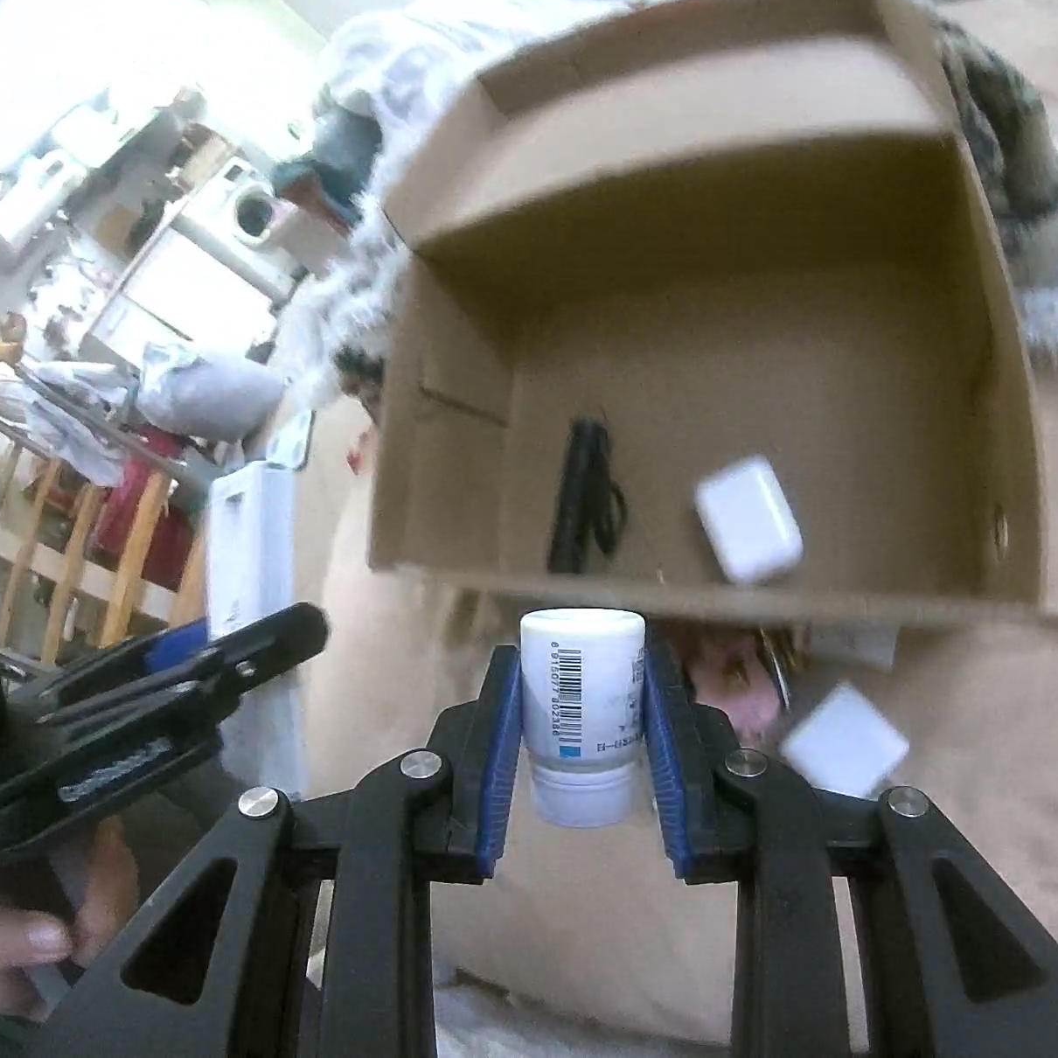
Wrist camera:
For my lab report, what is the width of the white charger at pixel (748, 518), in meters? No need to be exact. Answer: 0.04
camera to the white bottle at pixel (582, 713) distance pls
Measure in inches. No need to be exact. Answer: 4
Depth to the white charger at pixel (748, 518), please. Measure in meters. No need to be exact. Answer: 0.24
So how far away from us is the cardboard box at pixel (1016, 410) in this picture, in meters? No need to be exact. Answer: 0.13
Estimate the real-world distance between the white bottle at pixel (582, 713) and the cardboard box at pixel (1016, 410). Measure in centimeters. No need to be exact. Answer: 16
